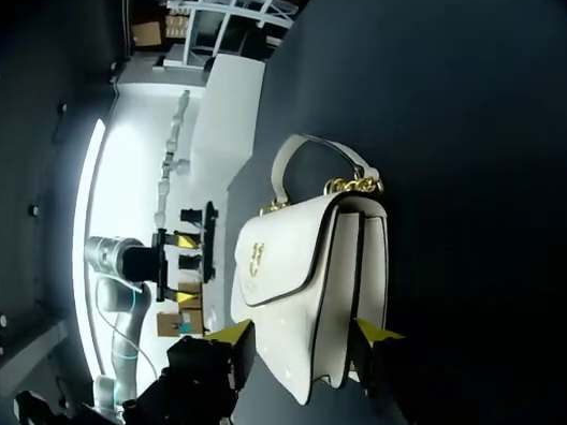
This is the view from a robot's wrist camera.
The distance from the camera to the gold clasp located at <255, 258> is 20 centimeters.
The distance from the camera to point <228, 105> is 50 centimeters.
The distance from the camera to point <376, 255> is 13 centimeters.
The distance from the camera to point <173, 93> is 283 centimeters.
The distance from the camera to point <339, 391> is 15 centimeters.
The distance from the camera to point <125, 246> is 37 centimeters.
